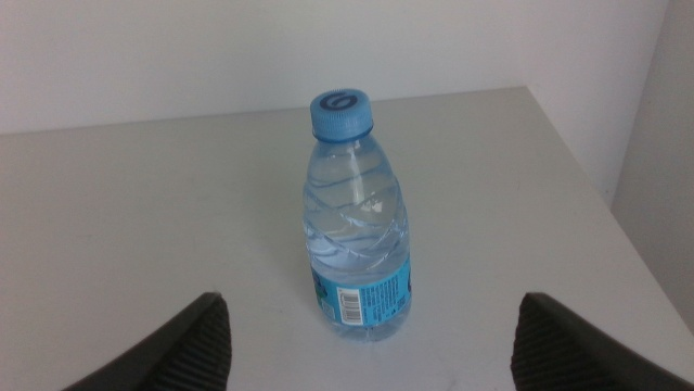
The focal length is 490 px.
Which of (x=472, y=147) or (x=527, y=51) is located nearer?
(x=472, y=147)

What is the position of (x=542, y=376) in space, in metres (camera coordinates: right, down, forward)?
(0.042, 0.037, 0.103)

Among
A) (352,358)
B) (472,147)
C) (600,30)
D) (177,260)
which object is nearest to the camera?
(352,358)

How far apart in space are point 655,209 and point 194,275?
1.797 feet

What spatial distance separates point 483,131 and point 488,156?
5.0 cm

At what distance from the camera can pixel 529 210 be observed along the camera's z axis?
418mm

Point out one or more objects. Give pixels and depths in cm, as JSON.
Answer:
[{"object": "bottle", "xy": [356, 217], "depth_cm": 26.4}]

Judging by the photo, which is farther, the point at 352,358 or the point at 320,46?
the point at 320,46

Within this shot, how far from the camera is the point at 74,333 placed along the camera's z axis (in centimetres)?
35.6

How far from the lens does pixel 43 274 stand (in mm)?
410

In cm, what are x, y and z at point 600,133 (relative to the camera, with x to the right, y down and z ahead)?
(34.2, -8.5, 64.6)

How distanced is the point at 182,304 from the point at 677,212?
543 mm

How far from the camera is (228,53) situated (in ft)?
1.877

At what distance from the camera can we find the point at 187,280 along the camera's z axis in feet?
1.278

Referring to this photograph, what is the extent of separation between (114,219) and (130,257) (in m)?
0.064

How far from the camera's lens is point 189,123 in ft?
1.990

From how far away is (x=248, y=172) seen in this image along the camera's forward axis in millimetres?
508

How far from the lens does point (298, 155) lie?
52.5 centimetres
